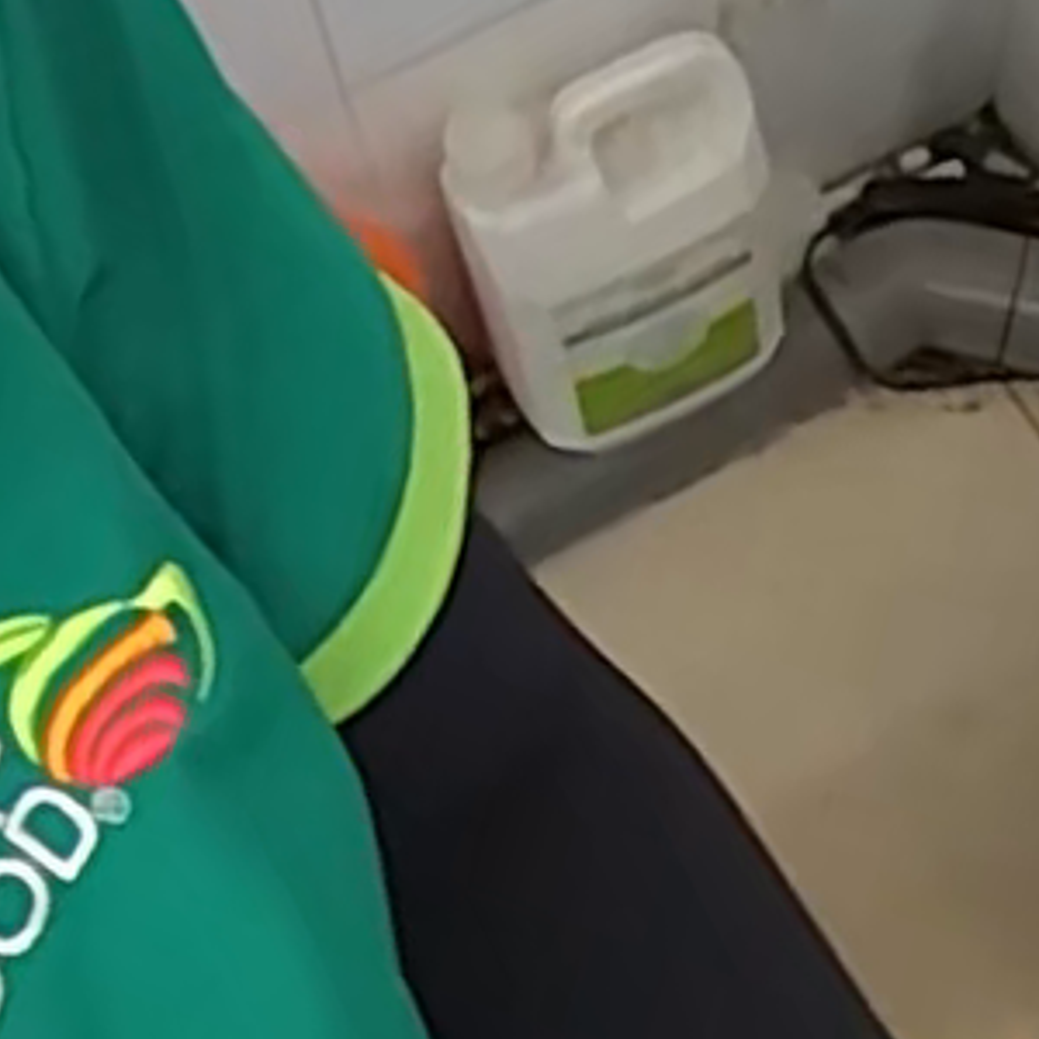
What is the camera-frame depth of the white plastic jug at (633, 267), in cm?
133.2
